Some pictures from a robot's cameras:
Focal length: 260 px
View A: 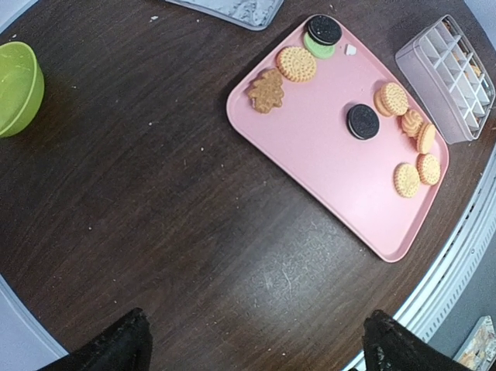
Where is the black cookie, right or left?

Right

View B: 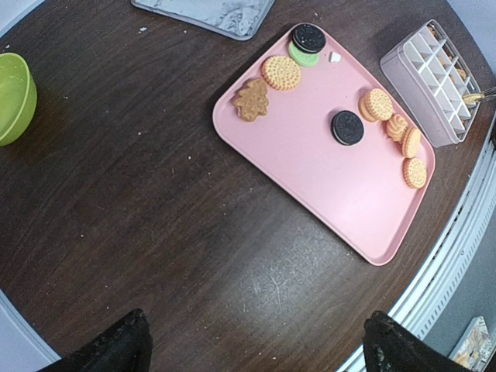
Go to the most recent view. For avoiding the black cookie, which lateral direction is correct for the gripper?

Left

